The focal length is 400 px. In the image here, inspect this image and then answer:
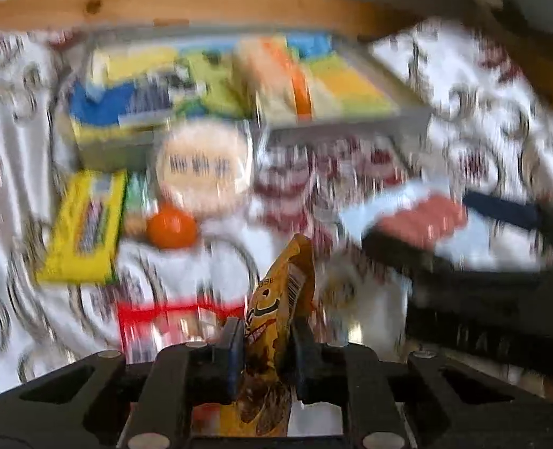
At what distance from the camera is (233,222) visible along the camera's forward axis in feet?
0.958

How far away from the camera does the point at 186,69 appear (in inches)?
17.89

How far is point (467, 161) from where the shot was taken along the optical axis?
38.9 centimetres

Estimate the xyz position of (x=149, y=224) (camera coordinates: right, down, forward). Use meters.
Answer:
(-0.087, 0.000, 0.265)

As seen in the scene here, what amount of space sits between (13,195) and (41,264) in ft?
0.188

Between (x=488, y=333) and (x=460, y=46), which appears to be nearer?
(x=488, y=333)

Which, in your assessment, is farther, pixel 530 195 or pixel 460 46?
pixel 460 46

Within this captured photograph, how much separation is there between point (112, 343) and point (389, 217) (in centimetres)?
17.0

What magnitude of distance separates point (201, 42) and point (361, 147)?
0.275 metres

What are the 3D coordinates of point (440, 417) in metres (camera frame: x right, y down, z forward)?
(0.033, 0.038, 0.068)

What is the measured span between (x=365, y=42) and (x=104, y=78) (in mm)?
391

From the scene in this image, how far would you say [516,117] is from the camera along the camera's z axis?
36.8 centimetres

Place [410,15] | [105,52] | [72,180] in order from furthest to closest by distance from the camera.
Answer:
[410,15] > [105,52] > [72,180]

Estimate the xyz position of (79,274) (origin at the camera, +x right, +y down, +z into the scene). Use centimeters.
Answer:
(-12.6, 3.2, 23.3)

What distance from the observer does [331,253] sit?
0.961ft

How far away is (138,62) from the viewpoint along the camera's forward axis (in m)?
0.456

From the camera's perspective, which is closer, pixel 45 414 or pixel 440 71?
pixel 45 414

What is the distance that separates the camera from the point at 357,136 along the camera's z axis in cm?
37.4

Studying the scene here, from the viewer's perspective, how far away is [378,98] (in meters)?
0.459

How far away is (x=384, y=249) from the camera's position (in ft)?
0.592

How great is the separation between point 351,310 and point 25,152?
280 mm

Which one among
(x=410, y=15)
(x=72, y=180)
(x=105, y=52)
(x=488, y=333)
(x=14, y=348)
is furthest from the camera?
(x=410, y=15)

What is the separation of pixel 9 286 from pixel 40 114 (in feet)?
0.564
